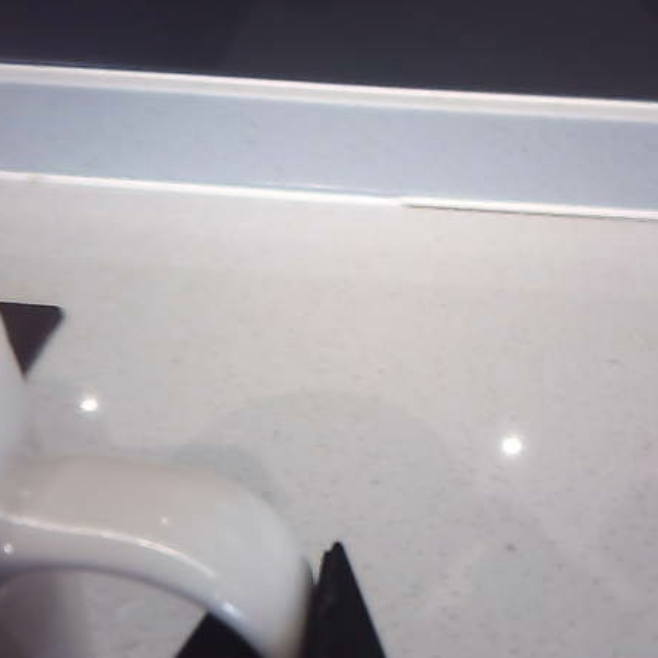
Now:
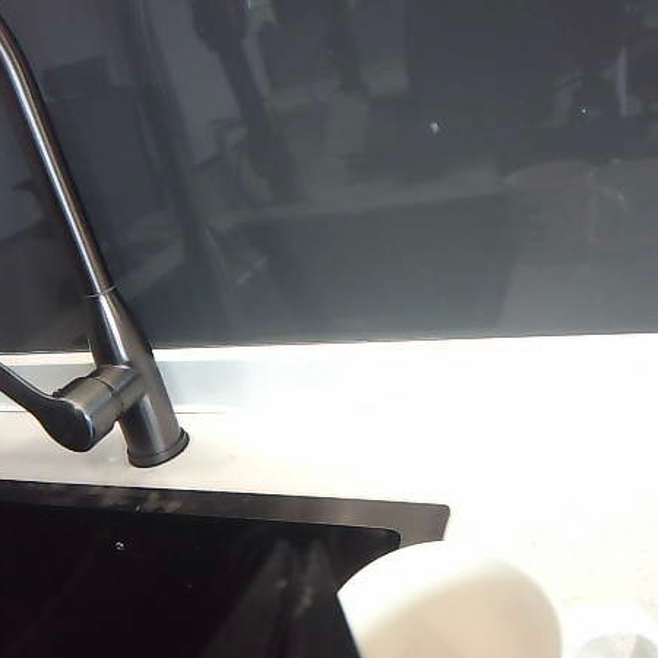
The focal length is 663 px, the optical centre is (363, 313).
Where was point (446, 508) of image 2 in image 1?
[56, 309]
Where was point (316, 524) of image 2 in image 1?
out of view
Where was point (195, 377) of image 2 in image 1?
out of view
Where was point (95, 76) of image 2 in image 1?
out of view
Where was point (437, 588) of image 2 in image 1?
out of view
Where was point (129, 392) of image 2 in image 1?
out of view
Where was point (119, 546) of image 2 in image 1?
out of view
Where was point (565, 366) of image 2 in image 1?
[267, 120]
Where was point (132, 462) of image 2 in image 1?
out of view
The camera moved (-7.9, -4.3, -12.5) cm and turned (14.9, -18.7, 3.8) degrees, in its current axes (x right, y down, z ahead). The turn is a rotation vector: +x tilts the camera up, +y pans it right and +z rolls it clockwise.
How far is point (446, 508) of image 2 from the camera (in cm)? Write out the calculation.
Match in image 1: (56, 309)
Lens distortion: small
Without the rotation = (56, 309) rotated by (-14.9, 18.7, -3.8) degrees = (292, 492)
Disparity in x = 292 - 446 = -154 px
Pixels from centre = 292 - 363 = -71 px
Depth = (focal length * move right - pixels from centre * move ahead) / disparity = (663 * (-7.9) - (-71) * (-12.5)) / (-154) = (-5237.7 - 887.5) / (-154) = -6125.2 / (-154) = 39.8 cm
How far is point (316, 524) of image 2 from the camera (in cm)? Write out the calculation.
Match in image 1: out of view, so can't triangulate
Estimated depth: about 41.4 cm
